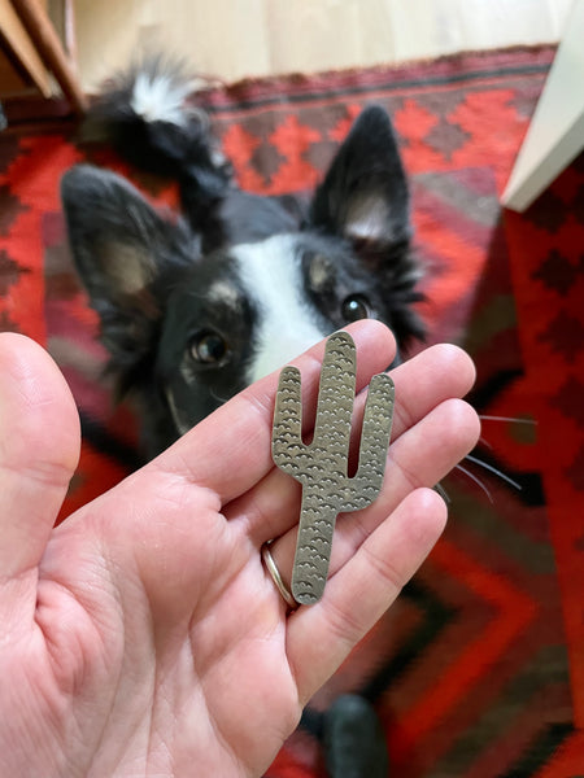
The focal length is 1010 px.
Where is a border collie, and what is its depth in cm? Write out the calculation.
Position in the image: (229, 253)
Edges: (73, 249), (412, 257)
Apparent size = √((412 - 73)² + (257 - 249)²) = 339 px
True size ≈ 21.0 cm
Distance from the camera = focal length · true size / apparent size = 1010 · 21.0 / 339 = 62.6 cm
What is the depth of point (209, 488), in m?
0.502
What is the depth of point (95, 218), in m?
0.597
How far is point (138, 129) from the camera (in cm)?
73.5
